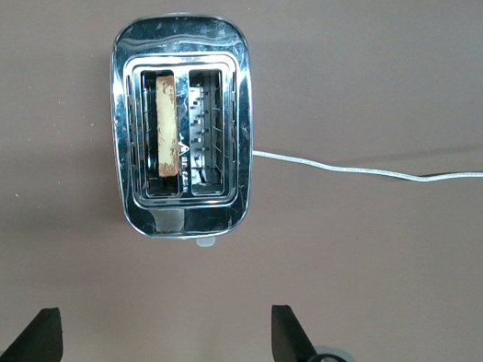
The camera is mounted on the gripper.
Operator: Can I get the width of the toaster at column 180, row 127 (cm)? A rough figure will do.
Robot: Somewhere near 15 centimetres.
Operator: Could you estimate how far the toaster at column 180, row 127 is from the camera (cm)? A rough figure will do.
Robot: I'd estimate 40 centimetres.
